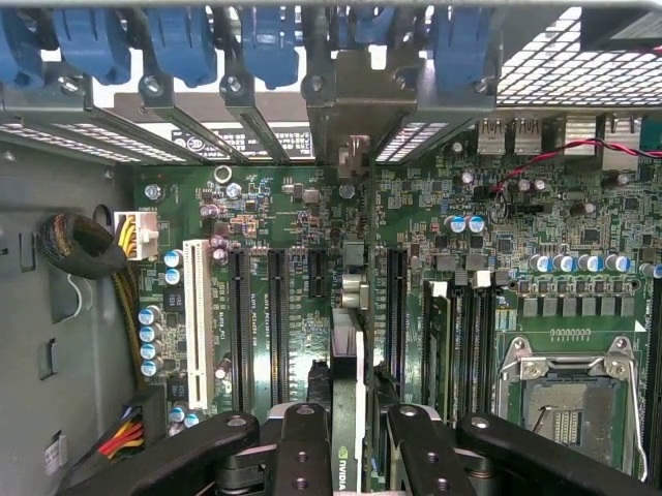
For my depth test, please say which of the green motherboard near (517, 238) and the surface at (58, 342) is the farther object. The green motherboard near (517, 238).
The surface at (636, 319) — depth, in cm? 21.8 cm.
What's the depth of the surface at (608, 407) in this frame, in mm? 220 mm.
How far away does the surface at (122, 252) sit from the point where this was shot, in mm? 177 mm.
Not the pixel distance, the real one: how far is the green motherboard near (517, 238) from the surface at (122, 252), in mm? 193 mm.
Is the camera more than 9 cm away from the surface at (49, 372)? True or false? True.
